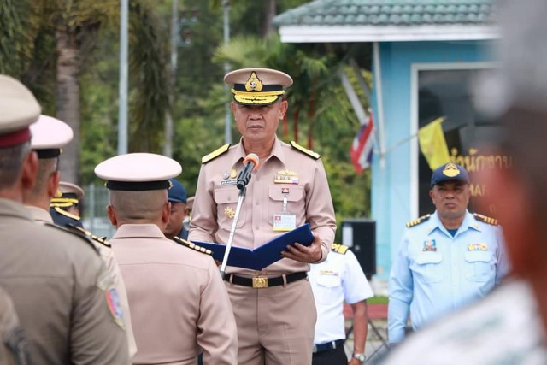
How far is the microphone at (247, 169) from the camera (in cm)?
911.8
